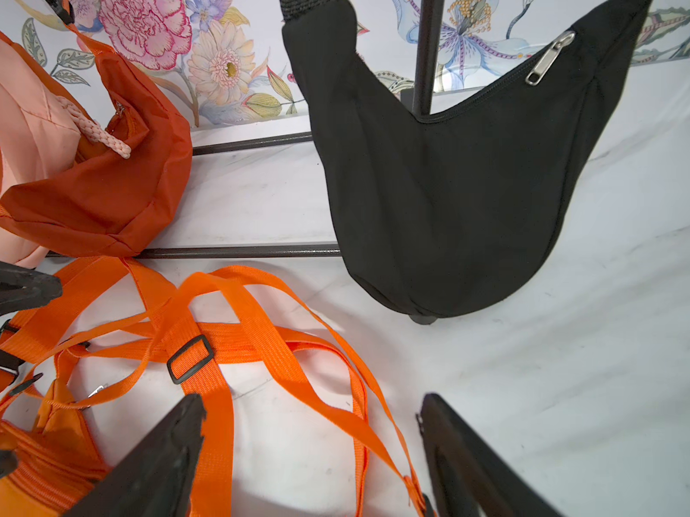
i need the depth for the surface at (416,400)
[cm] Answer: 25.1 cm.
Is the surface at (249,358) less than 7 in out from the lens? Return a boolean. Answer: false
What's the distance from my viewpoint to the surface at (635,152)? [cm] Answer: The camera is 33.7 cm from the surface at (635,152).
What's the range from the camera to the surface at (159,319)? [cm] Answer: Estimated at 29.1 cm.
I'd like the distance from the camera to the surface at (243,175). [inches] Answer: Roughly 16.4 in.
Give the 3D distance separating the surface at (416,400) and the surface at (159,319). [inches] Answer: Close to 10.4 in.
